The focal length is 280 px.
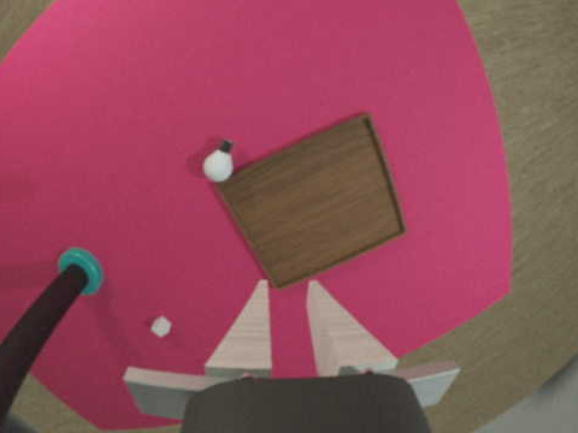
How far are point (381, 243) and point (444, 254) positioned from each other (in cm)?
14.9

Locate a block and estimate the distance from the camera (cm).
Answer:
(160,326), 43.3 cm

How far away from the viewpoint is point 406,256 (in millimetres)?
453

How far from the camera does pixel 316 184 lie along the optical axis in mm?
389

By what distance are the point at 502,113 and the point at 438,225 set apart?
1118 mm

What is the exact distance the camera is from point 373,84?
1.139 feet

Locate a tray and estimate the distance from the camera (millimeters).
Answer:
[317,202], 398 millimeters

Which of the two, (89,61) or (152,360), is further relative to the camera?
(152,360)

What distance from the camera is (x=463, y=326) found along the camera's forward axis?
1.53m

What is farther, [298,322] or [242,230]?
[298,322]

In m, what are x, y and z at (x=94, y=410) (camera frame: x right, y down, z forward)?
(-0.594, 0.605, 0.581)

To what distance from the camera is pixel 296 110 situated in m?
0.35

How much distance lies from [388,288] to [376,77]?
344 millimetres

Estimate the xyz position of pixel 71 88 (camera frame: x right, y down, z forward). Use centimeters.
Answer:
(-30.9, -19.4, 29.6)

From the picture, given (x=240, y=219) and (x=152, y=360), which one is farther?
(x=152, y=360)

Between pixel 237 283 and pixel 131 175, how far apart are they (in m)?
0.23

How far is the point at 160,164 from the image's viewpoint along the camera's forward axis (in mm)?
358

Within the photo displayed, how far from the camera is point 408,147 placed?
384 millimetres

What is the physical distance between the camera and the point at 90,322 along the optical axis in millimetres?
448

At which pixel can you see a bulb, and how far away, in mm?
(219, 161), 334 mm
